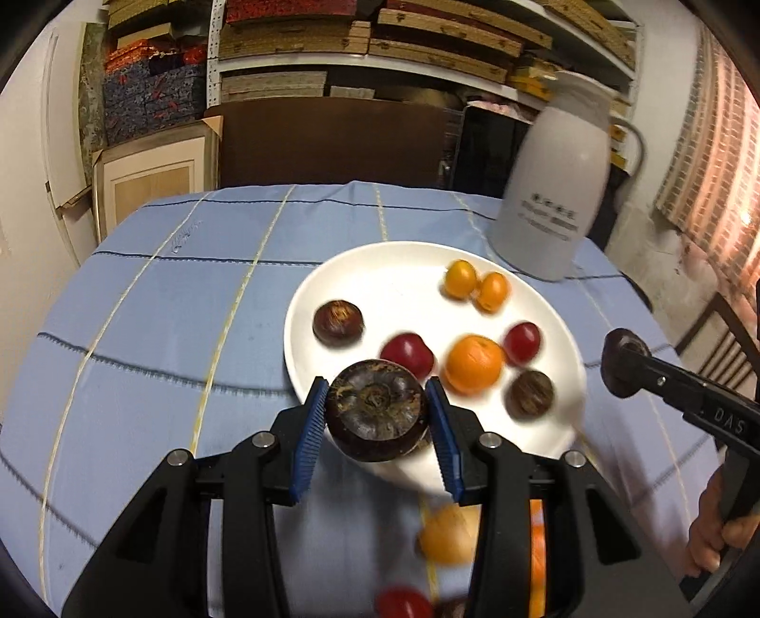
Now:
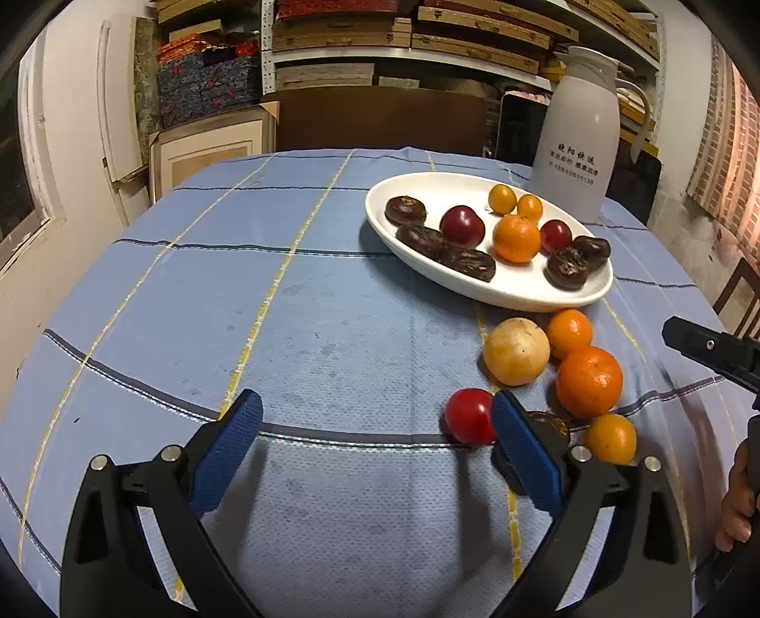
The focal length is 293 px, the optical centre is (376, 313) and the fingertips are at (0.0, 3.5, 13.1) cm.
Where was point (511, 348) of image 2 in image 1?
[446, 547]
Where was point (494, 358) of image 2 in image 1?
[430, 551]
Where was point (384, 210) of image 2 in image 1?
[311, 325]
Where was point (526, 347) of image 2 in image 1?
[460, 546]
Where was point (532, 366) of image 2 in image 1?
[466, 558]
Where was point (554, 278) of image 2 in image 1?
[514, 412]
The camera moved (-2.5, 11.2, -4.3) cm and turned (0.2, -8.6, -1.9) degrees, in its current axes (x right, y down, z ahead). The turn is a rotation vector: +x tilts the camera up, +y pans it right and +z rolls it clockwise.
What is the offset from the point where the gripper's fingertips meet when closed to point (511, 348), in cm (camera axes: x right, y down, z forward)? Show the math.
In image 1: (446, 547)
Lens distortion: too large to triangulate
Depth by eye ≈ 15.2 cm
Right of the camera ≈ 7.7 cm
Down from the camera ≈ 2.0 cm
From the fingertips = (right, down, depth) - fingertips = (7.7, 2.0, 15.2) - (0.0, 3.5, 13.1) = (7.7, -1.5, 2.1) cm
Would the fingertips close on that exact spot? no
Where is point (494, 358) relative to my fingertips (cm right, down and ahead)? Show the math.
In image 1: (430, 551)
Lens distortion: too large to triangulate
Depth by eye ≈ 15.9 cm
Right of the camera ≈ 6.9 cm
Down from the camera ≈ 2.6 cm
From the fingertips = (right, down, depth) - fingertips = (6.9, 2.6, 15.9) - (0.0, 3.5, 13.1) = (6.9, -0.9, 2.8) cm
Would the fingertips close on that exact spot? no
